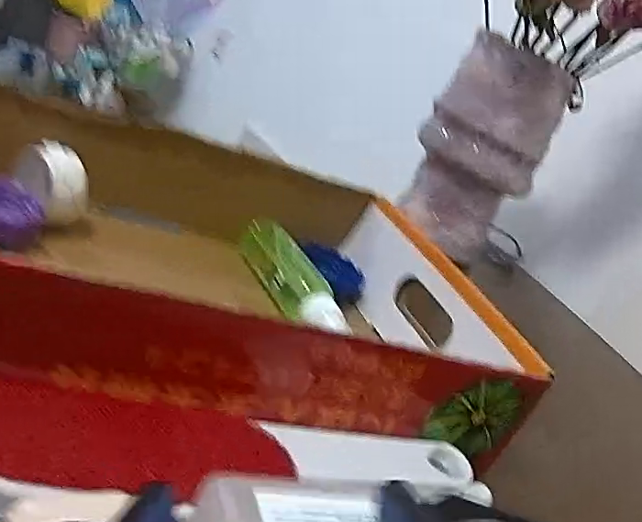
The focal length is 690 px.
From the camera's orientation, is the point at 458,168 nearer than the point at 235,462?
No

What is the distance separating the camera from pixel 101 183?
1.407ft

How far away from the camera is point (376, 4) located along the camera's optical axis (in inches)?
53.25

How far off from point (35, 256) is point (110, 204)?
96 mm

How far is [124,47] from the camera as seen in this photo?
1.958 metres

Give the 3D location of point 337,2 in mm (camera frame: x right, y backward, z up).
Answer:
(43, -1480, 587)

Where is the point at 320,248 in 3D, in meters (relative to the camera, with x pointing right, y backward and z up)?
(0.000, -0.497, 0.009)

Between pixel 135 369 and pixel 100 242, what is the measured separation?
6.97 inches

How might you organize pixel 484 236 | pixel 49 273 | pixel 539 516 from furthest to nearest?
pixel 484 236, pixel 539 516, pixel 49 273

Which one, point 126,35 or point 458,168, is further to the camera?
point 126,35

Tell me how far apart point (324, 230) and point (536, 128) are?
298mm

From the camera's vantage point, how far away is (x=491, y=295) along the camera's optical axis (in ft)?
2.294

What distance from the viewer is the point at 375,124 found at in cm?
127.5

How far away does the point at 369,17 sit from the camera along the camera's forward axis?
1364mm

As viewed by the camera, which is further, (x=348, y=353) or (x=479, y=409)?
(x=479, y=409)

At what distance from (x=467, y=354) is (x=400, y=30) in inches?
40.15

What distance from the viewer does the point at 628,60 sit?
0.807m

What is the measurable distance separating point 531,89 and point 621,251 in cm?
25.2

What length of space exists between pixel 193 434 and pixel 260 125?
4.775 ft

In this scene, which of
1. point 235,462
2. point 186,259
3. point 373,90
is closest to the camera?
point 235,462

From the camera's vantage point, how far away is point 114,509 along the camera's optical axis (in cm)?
17.7

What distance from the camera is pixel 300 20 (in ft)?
5.244

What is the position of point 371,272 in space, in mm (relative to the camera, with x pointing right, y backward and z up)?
(36, -486, -8)
